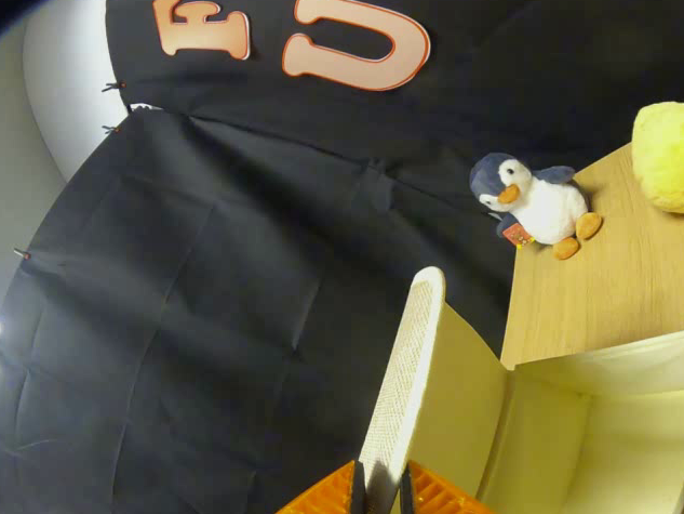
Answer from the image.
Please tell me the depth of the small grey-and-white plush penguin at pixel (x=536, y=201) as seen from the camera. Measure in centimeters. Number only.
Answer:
47.9
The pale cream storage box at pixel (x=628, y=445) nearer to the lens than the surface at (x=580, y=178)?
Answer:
yes
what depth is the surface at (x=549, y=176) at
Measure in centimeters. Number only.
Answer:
46.5
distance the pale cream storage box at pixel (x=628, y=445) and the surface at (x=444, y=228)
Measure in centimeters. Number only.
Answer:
79.4
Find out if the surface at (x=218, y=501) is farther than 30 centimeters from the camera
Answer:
yes
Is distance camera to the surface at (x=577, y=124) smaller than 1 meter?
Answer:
yes
